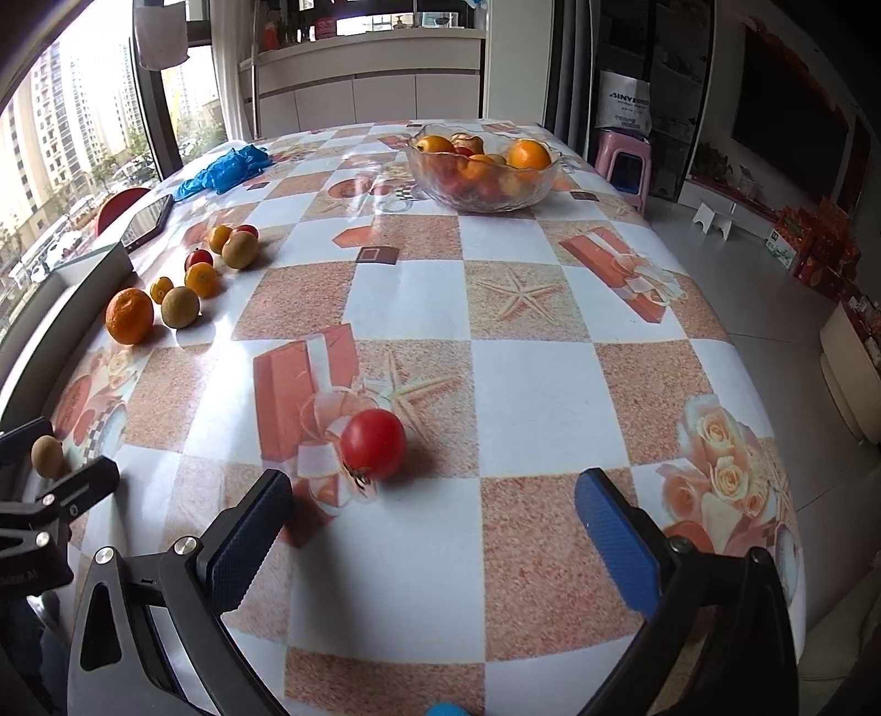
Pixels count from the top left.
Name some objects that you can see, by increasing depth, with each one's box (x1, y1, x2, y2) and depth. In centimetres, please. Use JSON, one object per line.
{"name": "red tomato", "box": [340, 409, 406, 482], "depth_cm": 10.4}
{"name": "orange fruit", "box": [184, 262, 217, 299], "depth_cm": 17.2}
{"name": "orange fruit", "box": [149, 276, 174, 305], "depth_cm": 17.3}
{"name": "red tomato", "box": [184, 249, 213, 271], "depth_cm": 18.5}
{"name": "orange fruit", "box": [208, 225, 232, 254], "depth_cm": 20.2}
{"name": "red gift box", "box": [561, 226, 666, 323], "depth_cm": 20.4}
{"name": "orange fruit", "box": [507, 139, 552, 170], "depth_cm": 20.7}
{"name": "clear glass bowl", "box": [406, 125, 562, 214], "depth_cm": 20.7}
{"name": "orange fruit", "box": [416, 135, 454, 153], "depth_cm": 21.4}
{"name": "blue plastic bag", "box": [173, 144, 273, 202], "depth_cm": 31.0}
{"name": "pink plastic stool", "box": [596, 129, 651, 214], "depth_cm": 118.8}

